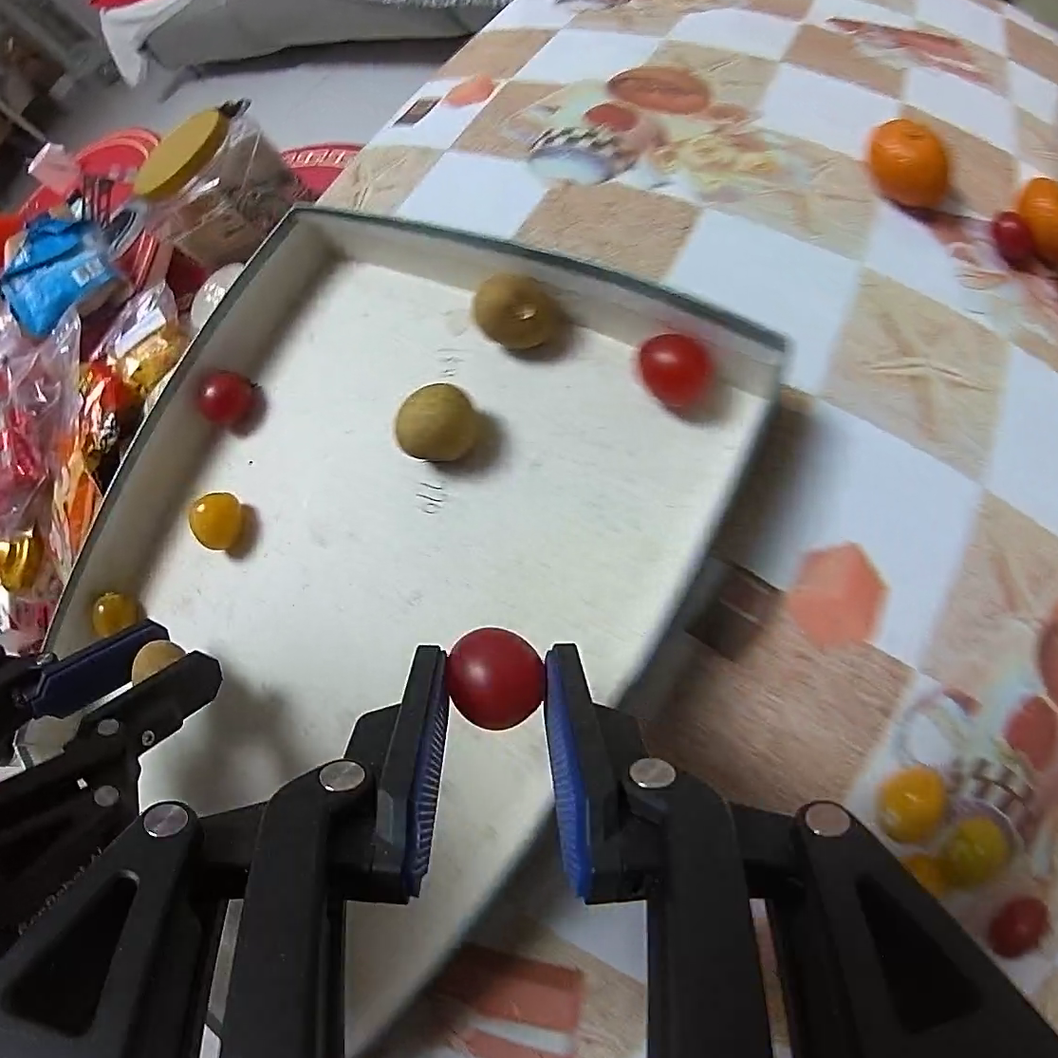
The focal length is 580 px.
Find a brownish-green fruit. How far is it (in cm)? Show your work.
Pixel: (436, 420)
Edge pixels: (395, 422), (478, 422)
Size in pixels = 478 − 395 = 83 px
Physical size ≈ 2.6 cm
Distance from the camera = focal length × physical size ÷ size in pixels = 580 × 2.6 ÷ 83 = 18.2 cm
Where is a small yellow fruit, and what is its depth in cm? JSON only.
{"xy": [910, 801], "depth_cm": 11.4}
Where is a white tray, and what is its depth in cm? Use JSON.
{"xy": [578, 531], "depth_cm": 17.6}
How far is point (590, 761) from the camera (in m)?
0.080
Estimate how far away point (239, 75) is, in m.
1.566
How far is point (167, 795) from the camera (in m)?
0.197
